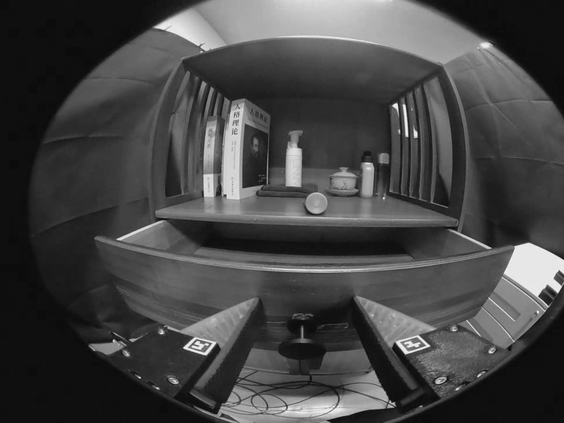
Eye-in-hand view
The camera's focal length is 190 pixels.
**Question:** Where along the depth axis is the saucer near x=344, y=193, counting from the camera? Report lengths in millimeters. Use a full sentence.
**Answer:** The saucer near x=344, y=193 has a depth from the camera of 471 millimeters.

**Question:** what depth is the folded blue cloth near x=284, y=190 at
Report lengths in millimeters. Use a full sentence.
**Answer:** The distance between the lens and the folded blue cloth near x=284, y=190 is 462 millimeters.

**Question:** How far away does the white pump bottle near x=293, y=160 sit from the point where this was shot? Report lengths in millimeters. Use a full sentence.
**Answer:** The depth of the white pump bottle near x=293, y=160 is 492 millimeters.

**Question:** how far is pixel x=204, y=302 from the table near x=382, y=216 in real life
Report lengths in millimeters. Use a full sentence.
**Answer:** A straight line from the table near x=382, y=216 to pixel x=204, y=302 would be 270 millimeters long.

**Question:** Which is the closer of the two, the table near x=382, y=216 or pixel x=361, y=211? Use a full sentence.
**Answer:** When the table near x=382, y=216 and pixel x=361, y=211 are compared by distance to the camera, the closer is the table near x=382, y=216.

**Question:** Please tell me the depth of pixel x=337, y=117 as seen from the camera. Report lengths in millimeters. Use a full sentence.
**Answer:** The camera is separated from pixel x=337, y=117 by 545 millimeters.

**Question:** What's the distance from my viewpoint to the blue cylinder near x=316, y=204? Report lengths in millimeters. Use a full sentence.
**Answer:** The range from the camera to the blue cylinder near x=316, y=204 is 269 millimeters.

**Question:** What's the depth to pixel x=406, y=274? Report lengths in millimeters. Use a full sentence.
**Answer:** Measured from the camera, pixel x=406, y=274 is 120 millimeters away.

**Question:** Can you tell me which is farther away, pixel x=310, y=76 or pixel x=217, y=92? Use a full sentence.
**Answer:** For pixel x=310, y=76 versus pixel x=217, y=92, the deeper object is pixel x=217, y=92.

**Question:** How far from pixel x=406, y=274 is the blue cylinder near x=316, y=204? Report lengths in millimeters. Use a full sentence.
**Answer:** The segment joining the blue cylinder near x=316, y=204 and pixel x=406, y=274 has a length of 172 millimeters.

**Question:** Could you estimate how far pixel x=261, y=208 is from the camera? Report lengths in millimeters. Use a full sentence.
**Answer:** The camera is separated from pixel x=261, y=208 by 325 millimeters.

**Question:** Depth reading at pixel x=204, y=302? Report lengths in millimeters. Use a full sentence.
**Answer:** Relative to the camera, pixel x=204, y=302 sits at a depth of 146 millimeters.

